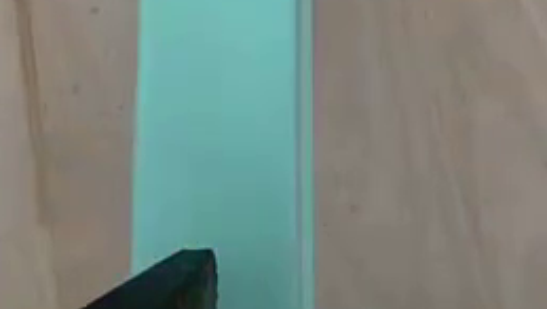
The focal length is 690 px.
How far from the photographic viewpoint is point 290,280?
11.3 cm

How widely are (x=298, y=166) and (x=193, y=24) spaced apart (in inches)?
1.17

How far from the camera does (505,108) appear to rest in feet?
0.522

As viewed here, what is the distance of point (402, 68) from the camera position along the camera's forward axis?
16.4 centimetres

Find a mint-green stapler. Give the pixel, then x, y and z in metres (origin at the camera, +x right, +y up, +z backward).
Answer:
(222, 62), at (-0.008, 0.015, -0.115)

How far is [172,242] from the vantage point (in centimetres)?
11.3

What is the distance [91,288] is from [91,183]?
0.024m

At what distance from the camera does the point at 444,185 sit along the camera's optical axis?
15.4 centimetres

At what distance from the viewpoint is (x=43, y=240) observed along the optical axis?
0.156 m

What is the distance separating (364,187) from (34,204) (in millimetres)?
75

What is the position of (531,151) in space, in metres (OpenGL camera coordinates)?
(0.060, 0.001, -0.155)

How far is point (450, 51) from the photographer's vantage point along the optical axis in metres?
0.165

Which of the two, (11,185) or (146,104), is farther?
(11,185)

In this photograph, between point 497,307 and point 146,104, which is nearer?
point 146,104

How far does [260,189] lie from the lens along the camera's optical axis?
0.113 meters

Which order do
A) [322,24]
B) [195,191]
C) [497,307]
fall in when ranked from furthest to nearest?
[322,24] > [497,307] > [195,191]

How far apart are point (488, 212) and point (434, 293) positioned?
0.022 m

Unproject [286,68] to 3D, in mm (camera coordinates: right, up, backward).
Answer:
(2, 14, -115)
